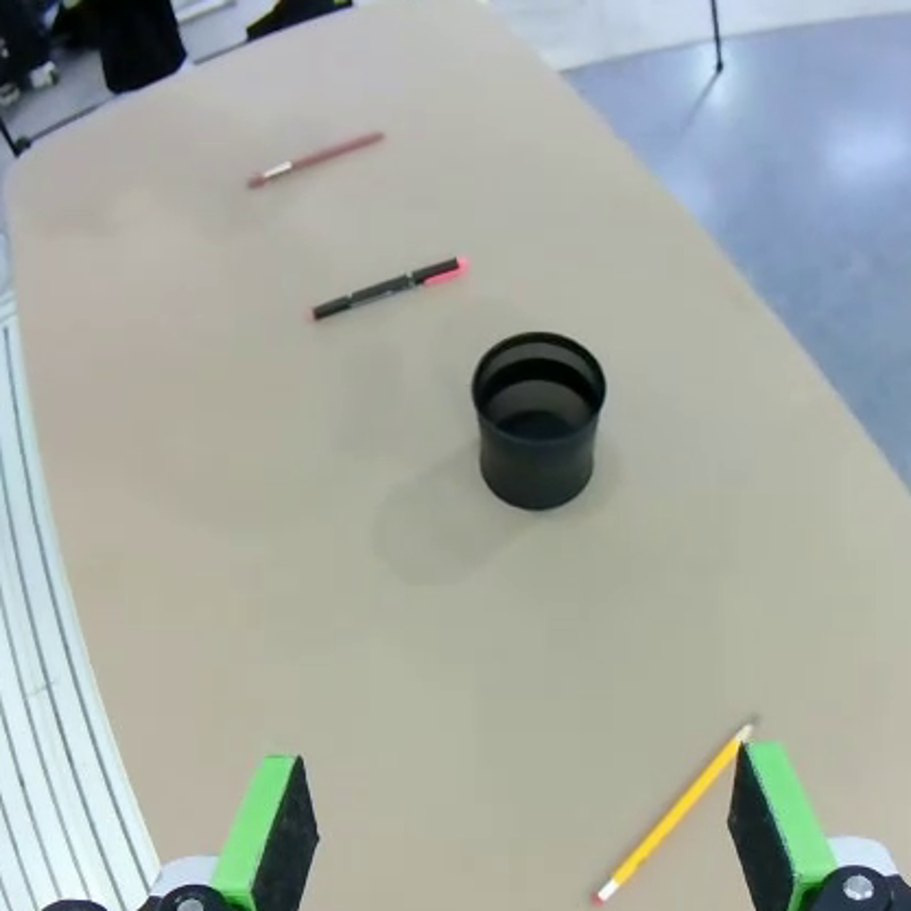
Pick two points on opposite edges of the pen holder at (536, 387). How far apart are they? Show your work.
Physical size ≈ 12.1 cm
Opposite edges: (519, 508), (547, 333)
Apparent size = √((547 − 519)² + (508 − 333)²) = 177 px
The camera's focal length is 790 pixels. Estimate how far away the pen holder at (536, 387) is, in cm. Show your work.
Depth = focal length × physical size / apparent size = 790 × 12.1 / 177 = 54.0 cm
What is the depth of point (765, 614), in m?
0.525
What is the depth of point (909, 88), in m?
2.174
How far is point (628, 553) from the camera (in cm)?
54.3
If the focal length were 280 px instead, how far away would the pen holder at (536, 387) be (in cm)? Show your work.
Depth = focal length × physical size / apparent size = 280 × 12.1 / 177 = 19.1 cm
